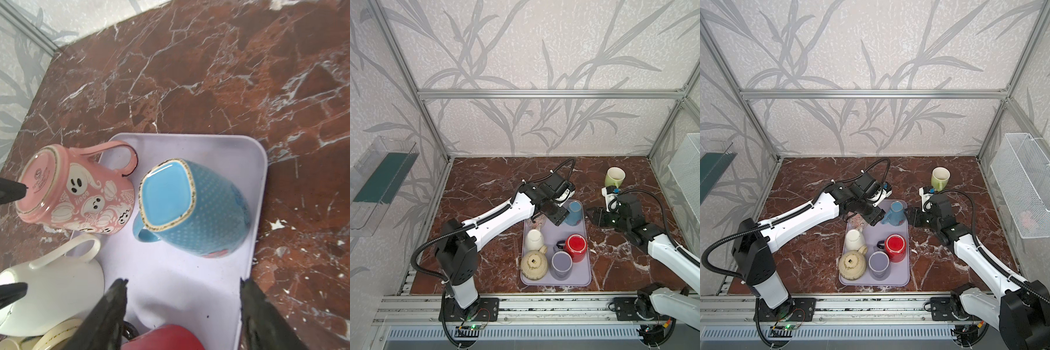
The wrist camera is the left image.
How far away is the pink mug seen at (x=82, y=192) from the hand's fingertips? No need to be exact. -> approx. 18 cm
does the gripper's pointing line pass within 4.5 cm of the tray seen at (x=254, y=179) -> nope
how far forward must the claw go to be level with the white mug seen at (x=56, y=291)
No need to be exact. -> approx. 9 cm
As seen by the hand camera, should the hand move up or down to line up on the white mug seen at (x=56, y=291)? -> down
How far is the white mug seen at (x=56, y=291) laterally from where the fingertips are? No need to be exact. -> left by 14 cm
